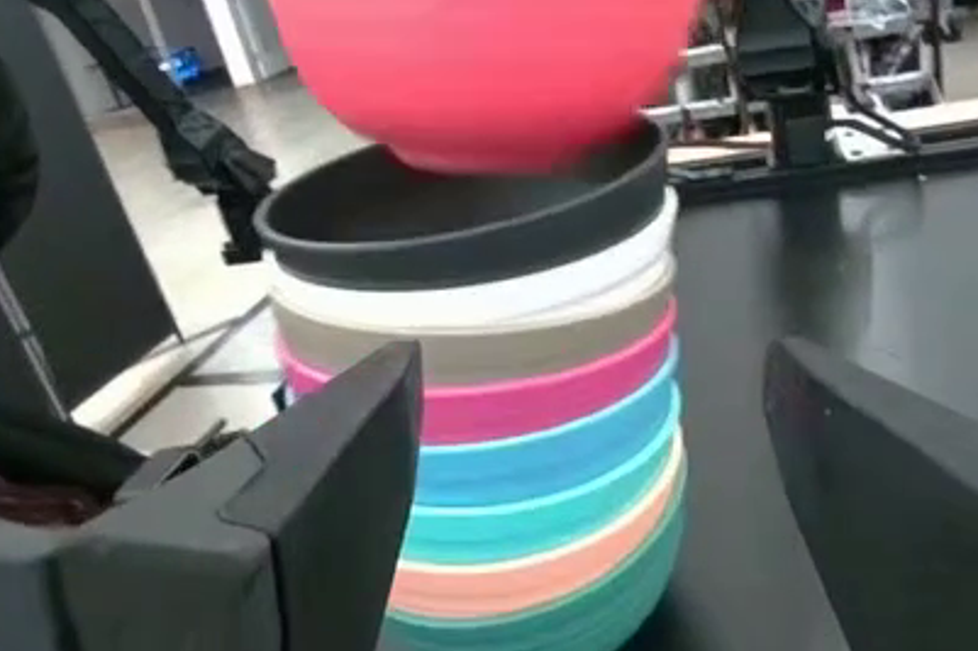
> does the gripper's pointing line pass within 5 centimetres of the black bowl at 374,223
No.
> How far must the jaws travel forward to reach the level of the black bowl at 374,223 (cm)?
About 20.0 centimetres.
